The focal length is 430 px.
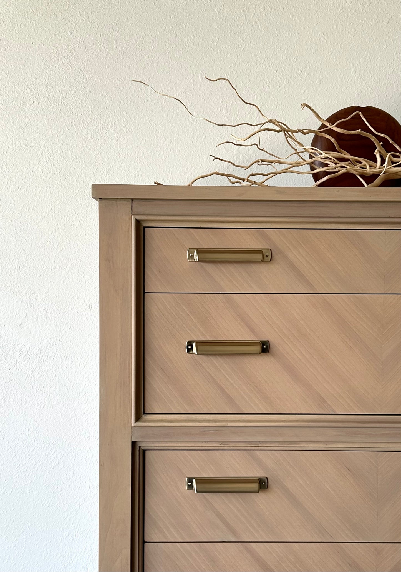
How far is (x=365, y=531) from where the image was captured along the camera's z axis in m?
0.72

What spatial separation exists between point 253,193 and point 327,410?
38 centimetres

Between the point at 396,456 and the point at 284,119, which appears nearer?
the point at 396,456

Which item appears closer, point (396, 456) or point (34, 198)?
point (396, 456)

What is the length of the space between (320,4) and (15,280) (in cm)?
106

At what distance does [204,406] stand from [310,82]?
0.86 meters

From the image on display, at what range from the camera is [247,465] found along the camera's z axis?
720 mm

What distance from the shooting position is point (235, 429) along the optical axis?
28.0 inches

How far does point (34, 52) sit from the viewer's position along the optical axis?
1107 millimetres

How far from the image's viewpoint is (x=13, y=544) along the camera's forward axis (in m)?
1.11

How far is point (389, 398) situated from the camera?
72 cm

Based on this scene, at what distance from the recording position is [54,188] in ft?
3.61

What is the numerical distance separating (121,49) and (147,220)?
64 centimetres

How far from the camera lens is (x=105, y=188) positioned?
2.28 feet

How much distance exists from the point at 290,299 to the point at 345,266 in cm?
11

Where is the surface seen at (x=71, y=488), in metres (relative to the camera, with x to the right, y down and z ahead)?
(-0.33, 0.52, 1.09)

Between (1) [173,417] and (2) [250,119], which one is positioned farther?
(2) [250,119]

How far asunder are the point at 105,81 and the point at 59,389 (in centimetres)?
80

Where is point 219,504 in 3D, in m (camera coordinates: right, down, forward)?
(0.03, 0.37, 0.71)

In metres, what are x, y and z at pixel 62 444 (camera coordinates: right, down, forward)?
(-0.36, 0.41, 1.10)

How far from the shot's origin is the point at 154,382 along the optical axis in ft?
2.34
